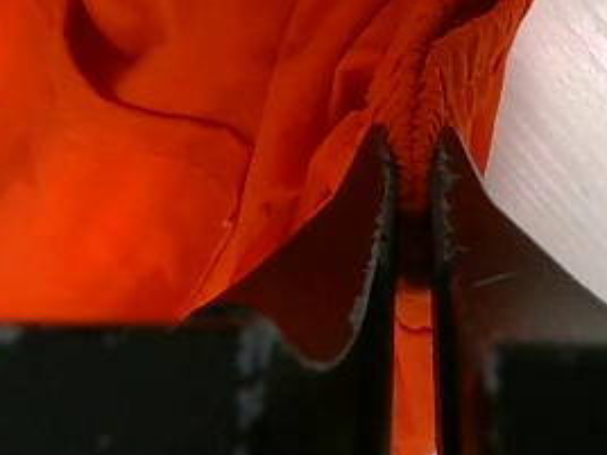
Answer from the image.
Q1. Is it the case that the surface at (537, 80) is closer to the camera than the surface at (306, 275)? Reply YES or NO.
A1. NO

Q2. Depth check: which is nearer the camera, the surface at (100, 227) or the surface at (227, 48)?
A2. surface at (227, 48)

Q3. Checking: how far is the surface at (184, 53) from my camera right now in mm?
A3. 229

